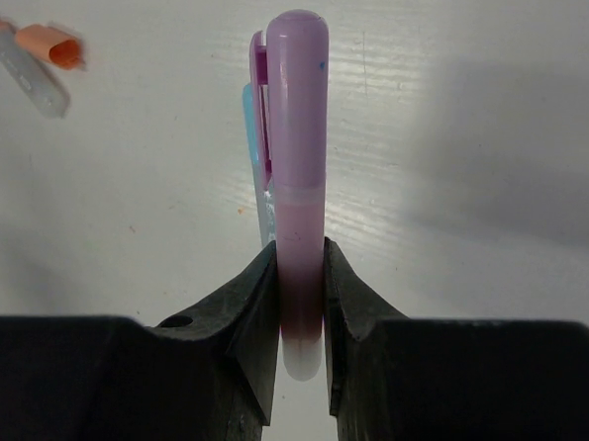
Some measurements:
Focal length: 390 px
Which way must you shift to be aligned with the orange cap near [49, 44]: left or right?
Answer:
left
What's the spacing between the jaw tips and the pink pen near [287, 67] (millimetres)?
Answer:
80 mm
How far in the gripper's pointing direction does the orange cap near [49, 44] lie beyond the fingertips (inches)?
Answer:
6.5 in
